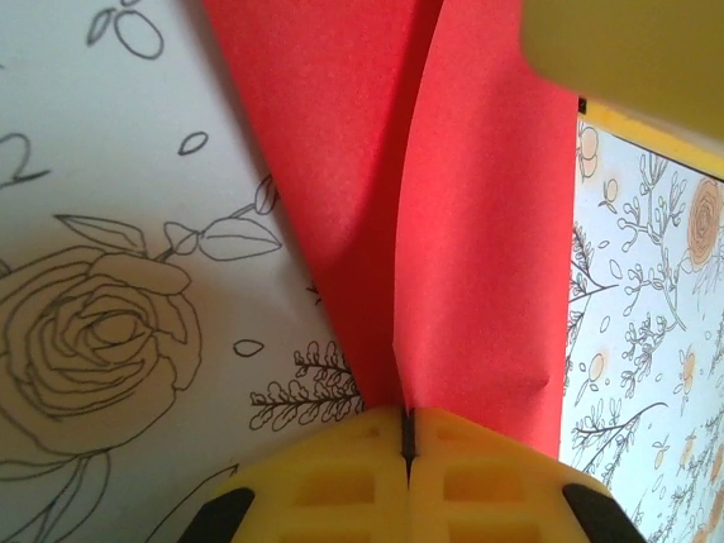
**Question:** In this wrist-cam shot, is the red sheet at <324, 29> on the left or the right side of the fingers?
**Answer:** left

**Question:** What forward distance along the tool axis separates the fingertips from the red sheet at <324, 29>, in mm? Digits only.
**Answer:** 6

